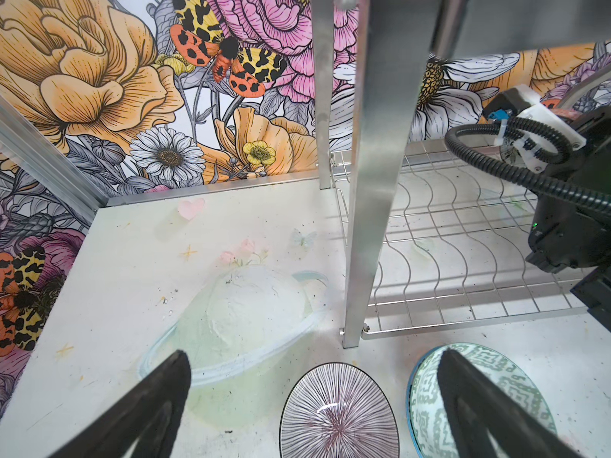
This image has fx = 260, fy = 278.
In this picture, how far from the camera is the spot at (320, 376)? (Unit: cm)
Its depth is about 28.4 centimeters.
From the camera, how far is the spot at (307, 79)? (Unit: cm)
It's 39.8 centimeters away.
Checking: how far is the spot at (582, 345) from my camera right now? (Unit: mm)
Close to 309 millimeters.
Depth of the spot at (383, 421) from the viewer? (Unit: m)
Its depth is about 0.262 meters.
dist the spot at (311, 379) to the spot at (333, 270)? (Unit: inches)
It's about 6.1 inches.
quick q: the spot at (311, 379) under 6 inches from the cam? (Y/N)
N
